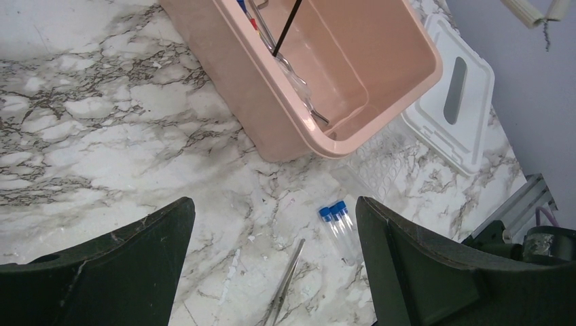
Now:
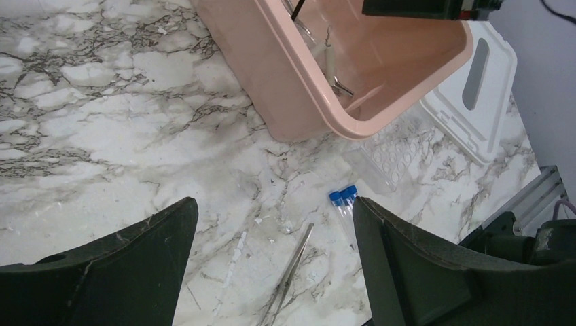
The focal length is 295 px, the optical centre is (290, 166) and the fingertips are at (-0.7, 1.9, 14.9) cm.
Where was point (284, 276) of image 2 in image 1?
[278, 291]
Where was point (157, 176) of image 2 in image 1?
[154, 200]
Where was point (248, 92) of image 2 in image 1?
[238, 117]
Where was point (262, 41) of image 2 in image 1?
[247, 72]
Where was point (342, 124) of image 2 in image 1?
[320, 145]
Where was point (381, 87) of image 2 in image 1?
[364, 107]
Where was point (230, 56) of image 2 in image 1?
[220, 85]
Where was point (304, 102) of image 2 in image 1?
[287, 125]
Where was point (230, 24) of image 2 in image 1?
[220, 55]
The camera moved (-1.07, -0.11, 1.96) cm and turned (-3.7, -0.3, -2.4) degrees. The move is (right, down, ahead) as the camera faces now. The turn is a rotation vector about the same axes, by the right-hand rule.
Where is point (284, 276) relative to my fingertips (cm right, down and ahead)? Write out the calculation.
Same point in image 1: (278, 291)
Lens distortion: small
Without the rotation = (278, 291) rotated by (3.7, 0.3, 2.4) degrees = (275, 269)
Disparity in x = 275 - 284 = -9 px, too small to triangulate
Estimated depth ~ 32.6 cm
Right of the camera = (x - centre x) * depth / focal length = (284 - 290) * 32.6 / 295 = -0.7 cm
Down from the camera = (y - centre y) * depth / focal length = (276 - 166) * 32.6 / 295 = 12.2 cm
From the fingertips = (right, down, depth) - fingertips = (-0.7, 12.2, 32.6) - (-0.7, 1.9, 14.9) = (0.0, 10.3, 17.7) cm
If I closed now, would that point be between the fingertips? no
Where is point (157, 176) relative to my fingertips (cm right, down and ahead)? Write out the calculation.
Same point in image 1: (154, 200)
Lens distortion: small
Without the rotation = (154, 200) rotated by (3.7, 0.3, 2.4) degrees = (156, 175)
Disparity in x = 156 - 157 = -1 px, too small to triangulate
Estimated depth ~ 28.1 cm
Right of the camera = (x - centre x) * depth / focal length = (157 - 290) * 28.1 / 295 = -12.7 cm
Down from the camera = (y - centre y) * depth / focal length = (176 - 166) * 28.1 / 295 = 1.0 cm
From the fingertips = (right, down, depth) - fingertips = (-12.7, 1.0, 28.1) - (-0.7, 1.9, 14.9) = (-12.0, -0.9, 13.2) cm
If I closed now, would that point be between the fingertips? no
